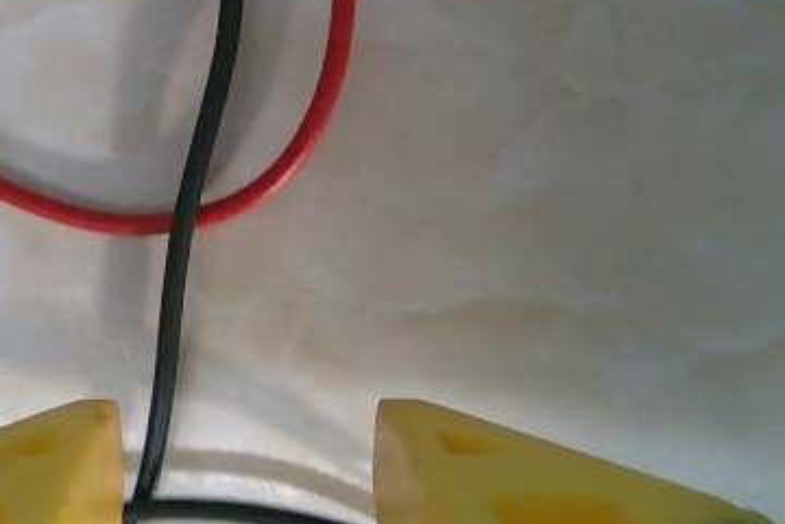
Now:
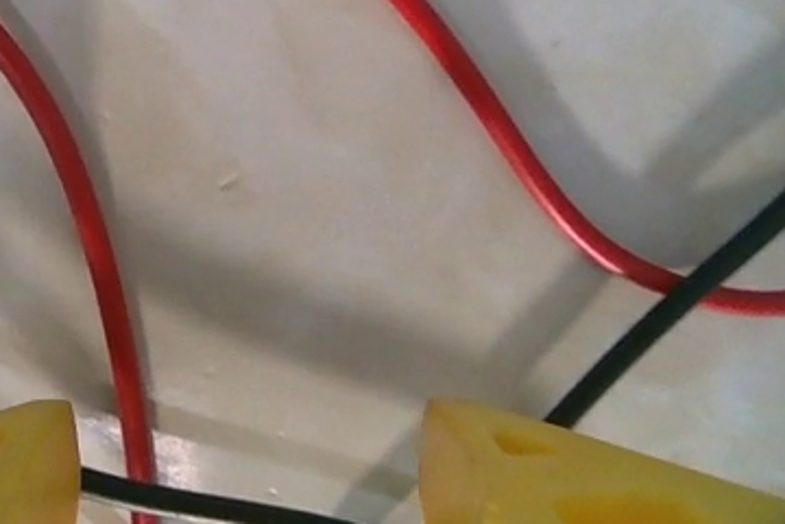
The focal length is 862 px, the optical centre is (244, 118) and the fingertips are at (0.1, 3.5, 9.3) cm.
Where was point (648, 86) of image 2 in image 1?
[65, 92]
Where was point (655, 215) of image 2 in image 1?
[143, 171]
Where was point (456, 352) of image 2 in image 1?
[84, 355]
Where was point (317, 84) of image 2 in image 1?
out of view
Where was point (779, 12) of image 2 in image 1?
out of view
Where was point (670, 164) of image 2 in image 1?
[124, 132]
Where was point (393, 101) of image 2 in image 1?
out of view
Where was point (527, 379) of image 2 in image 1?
[142, 341]
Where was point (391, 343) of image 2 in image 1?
[38, 375]
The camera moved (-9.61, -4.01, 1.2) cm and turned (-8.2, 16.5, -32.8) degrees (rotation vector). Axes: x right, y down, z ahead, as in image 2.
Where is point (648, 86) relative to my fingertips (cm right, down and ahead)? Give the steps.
In image 1: (65, 92)
Lens distortion: small
Without the rotation = (65, 92) rotated by (8.2, -16.5, 32.8) degrees = (-124, -217)
Disparity in x = -124 - 648 = -772 px
Pixels from centre = -124 - 244 = -368 px
Depth = (focal length * move right - pixels from centre * move ahead) / disparity = (862 * (-9.61) - (-368) * 1.2) / (-772) = (-8283.82 - (-441.6)) / (-772) = -7842.22 / (-772) = 10.2 cm
Right of the camera = (x - centre x) * depth / focal length = (648 - 244) * 10.2 / 862 = 4.8 cm
Down from the camera = (y - centre y) * depth / focal length = (86 - 118) * 10.2 / 862 = -0.4 cm
Offset = (right, down, depth) - fingertips = (4.8, -0.4, 10.2) - (0.1, 3.5, 9.3) = (4.7, -3.9, 0.9) cm
Between the fingers? no
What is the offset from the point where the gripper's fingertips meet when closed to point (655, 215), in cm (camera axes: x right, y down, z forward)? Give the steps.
In image 1: (143, 171)
Lens distortion: small
Without the rotation = (143, 171) rotated by (8.2, -16.5, 32.8) degrees = (-91, -90)
Disparity in x = -91 - 655 = -746 px
Pixels from centre = -91 - 244 = -335 px
Depth = (focal length * move right - pixels from centre * move ahead) / disparity = (862 * (-9.61) - (-335) * 1.2) / (-746) = (-8283.82 - (-402)) / (-746) = -7881.82 / (-746) = 10.6 cm
Right of the camera = (x - centre x) * depth / focal length = (655 - 244) * 10.6 / 862 = 5.1 cm
Down from the camera = (y - centre y) * depth / focal length = (215 - 118) * 10.6 / 862 = 1.2 cm
Offset = (right, down, depth) - fingertips = (5.1, 1.2, 10.6) - (0.1, 3.5, 9.3) = (5.0, -2.3, 1.3) cm
Between the fingers? no
